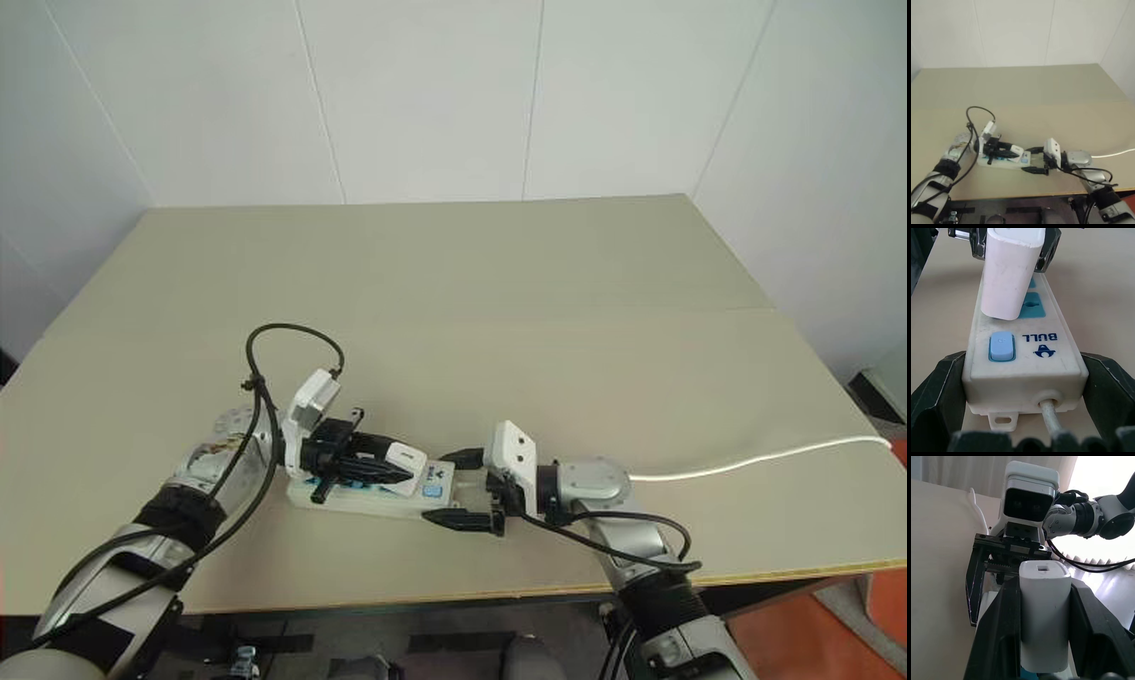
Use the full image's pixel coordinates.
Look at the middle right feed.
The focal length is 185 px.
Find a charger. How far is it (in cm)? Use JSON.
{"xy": [1009, 274], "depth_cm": 8.7}
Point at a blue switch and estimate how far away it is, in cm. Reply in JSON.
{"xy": [1001, 346], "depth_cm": 8.8}
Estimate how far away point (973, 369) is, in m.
0.082
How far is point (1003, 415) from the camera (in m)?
0.095
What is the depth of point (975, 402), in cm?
8.8
